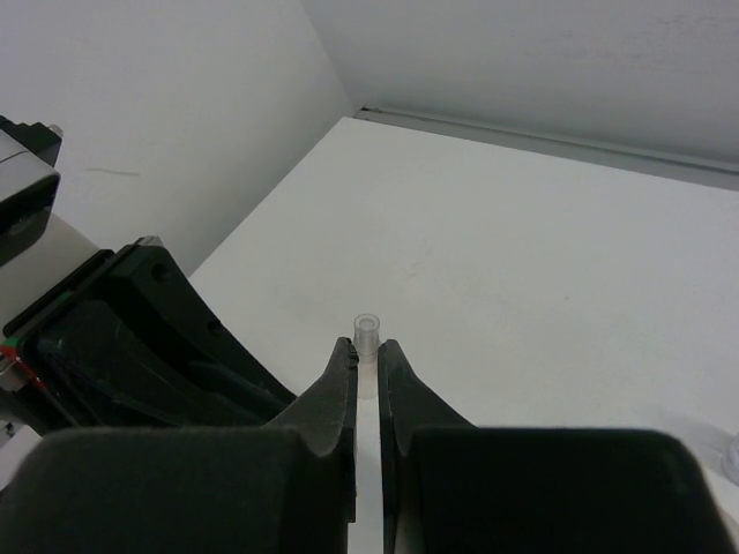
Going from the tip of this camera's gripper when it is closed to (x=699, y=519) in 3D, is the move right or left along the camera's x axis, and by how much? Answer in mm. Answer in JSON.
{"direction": "right", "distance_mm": 24}

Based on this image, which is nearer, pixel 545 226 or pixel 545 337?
pixel 545 337

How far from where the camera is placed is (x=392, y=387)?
3.95 inches

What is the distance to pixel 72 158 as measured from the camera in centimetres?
64.5

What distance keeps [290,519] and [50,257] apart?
17.0 centimetres

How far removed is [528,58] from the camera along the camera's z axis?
580 millimetres

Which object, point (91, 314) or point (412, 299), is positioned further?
point (412, 299)

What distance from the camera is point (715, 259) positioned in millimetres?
420

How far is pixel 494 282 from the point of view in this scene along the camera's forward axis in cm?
50.1

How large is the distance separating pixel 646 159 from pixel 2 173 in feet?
1.981

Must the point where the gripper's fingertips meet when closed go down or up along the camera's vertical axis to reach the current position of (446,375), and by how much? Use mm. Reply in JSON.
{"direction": "down", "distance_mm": 73}

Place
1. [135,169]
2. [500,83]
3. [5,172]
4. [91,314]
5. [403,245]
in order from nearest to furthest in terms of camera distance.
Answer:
[5,172] < [91,314] < [403,245] < [500,83] < [135,169]

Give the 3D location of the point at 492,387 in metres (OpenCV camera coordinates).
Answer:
(0.112, 0.103, 0.434)

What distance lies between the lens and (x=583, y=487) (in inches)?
1.25

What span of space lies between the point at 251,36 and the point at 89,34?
9.64 inches

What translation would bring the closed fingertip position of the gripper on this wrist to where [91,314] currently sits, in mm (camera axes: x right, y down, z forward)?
(-94, -12, 4)

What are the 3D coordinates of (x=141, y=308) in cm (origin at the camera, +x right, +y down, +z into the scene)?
(-9.0, 1.1, 17.4)

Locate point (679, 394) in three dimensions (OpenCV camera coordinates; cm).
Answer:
(25.0, 9.4, 36.9)

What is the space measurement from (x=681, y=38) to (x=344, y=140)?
49.6 cm

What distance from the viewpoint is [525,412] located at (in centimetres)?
40.8

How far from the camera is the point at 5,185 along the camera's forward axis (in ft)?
0.404

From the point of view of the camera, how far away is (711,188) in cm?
46.4

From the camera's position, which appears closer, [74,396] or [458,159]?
[74,396]

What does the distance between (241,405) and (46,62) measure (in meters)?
0.642

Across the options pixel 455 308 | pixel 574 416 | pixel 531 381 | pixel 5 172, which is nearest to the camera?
pixel 5 172

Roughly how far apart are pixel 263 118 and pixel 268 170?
0.316 ft

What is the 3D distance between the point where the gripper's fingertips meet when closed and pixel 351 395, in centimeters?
5.1
